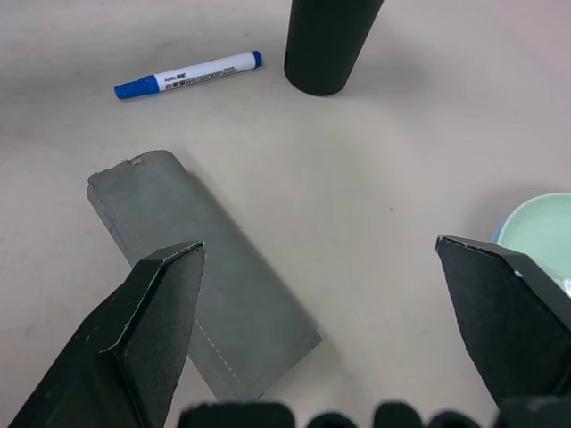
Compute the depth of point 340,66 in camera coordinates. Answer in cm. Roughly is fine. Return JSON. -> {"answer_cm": 29}
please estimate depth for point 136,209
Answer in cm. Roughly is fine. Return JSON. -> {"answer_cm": 21}
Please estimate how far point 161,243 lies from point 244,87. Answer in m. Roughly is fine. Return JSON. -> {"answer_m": 0.17}
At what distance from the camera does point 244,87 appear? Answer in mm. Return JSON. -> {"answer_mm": 306}
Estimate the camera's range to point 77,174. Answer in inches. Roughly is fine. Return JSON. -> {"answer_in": 9}
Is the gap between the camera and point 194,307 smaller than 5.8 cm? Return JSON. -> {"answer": false}
